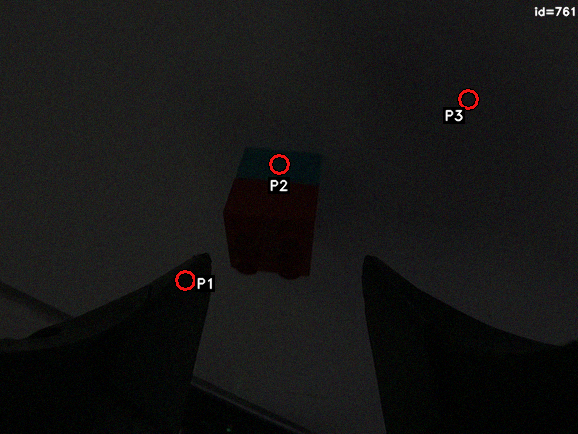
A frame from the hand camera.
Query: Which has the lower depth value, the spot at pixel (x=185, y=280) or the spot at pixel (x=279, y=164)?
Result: spot at pixel (x=185, y=280)
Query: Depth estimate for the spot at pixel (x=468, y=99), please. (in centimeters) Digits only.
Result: 12.9
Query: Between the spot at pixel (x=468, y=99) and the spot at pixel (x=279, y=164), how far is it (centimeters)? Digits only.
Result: 7.1
